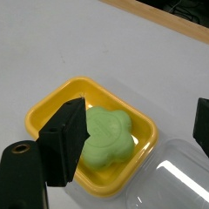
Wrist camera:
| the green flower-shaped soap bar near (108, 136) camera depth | 17.9 cm. |
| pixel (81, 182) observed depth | 16.9 cm. |
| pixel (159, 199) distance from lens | 18.2 cm. |
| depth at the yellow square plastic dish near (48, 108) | 22.9 cm. |
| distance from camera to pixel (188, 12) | 156.0 cm. |
